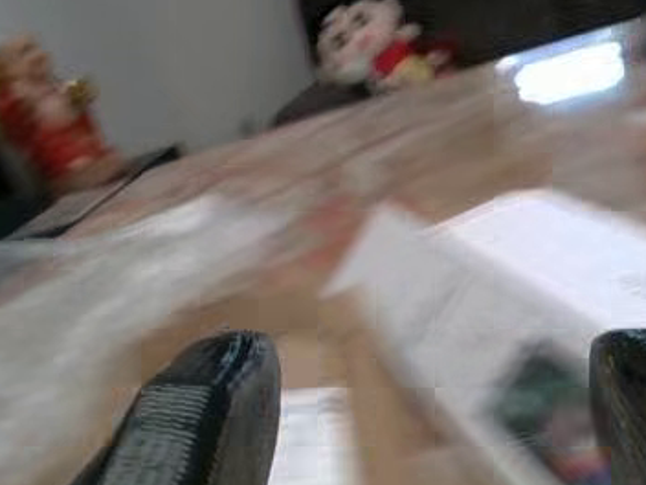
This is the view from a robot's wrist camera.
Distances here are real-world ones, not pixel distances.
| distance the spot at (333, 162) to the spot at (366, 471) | 500 millimeters |
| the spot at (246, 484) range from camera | 81 millimeters |
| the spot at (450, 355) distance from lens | 296 millimeters |
